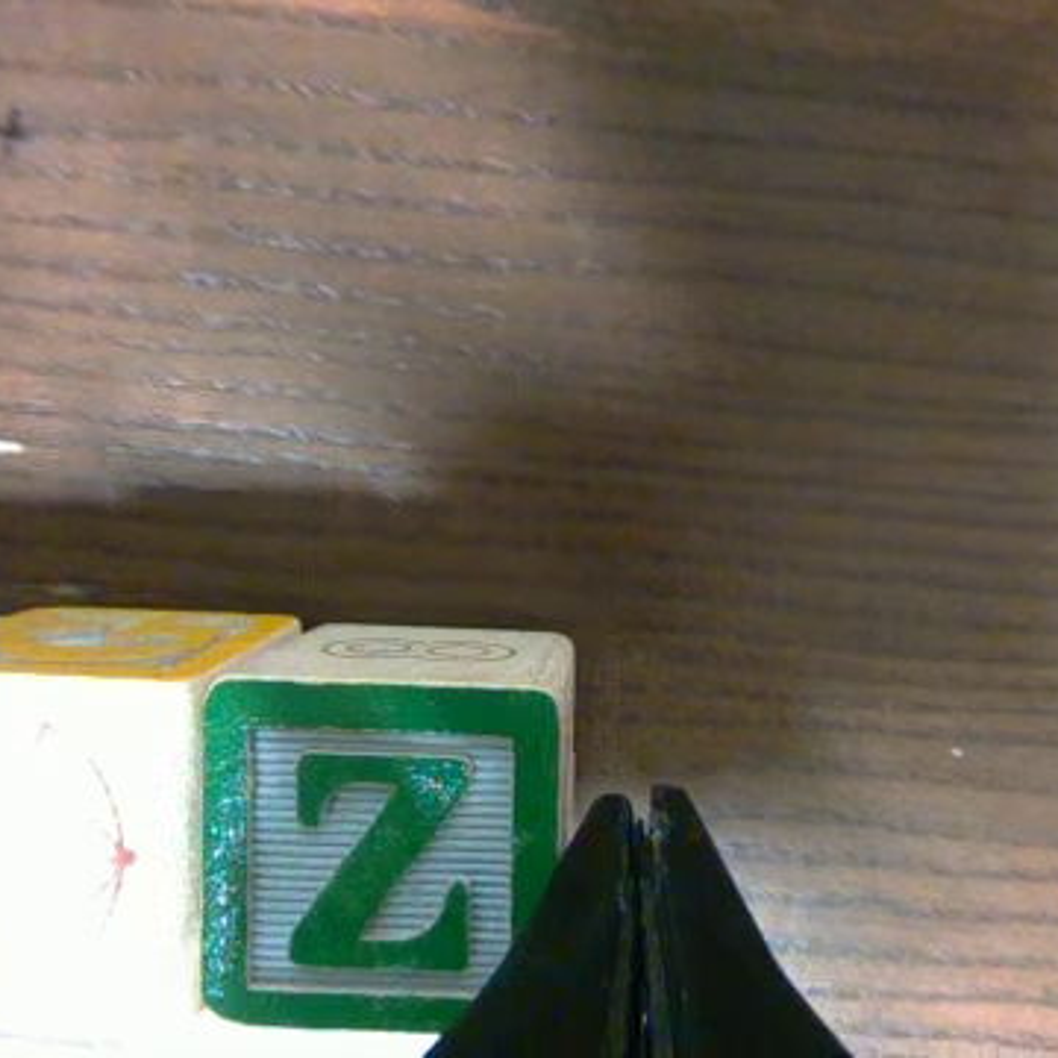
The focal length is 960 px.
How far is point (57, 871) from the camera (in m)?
0.077
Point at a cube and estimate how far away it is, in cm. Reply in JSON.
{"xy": [383, 730], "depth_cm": 7.9}
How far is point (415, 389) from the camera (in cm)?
10.9
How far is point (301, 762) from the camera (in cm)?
7.9
